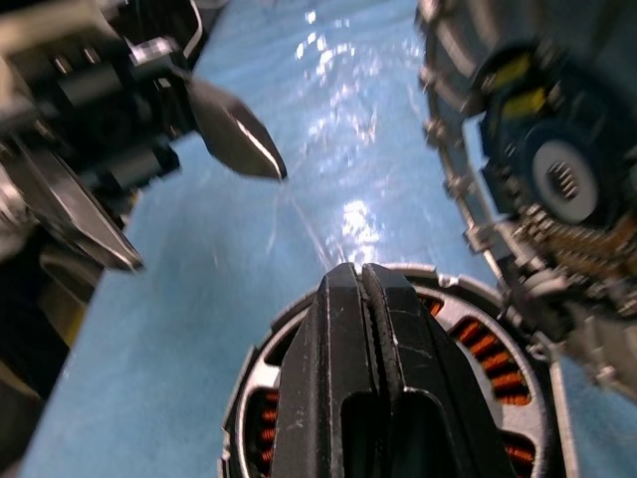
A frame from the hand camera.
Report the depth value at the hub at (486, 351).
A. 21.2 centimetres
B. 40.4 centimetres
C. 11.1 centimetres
C
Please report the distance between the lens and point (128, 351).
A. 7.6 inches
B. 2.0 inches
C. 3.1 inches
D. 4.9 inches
A
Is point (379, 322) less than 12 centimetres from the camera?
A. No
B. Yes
B
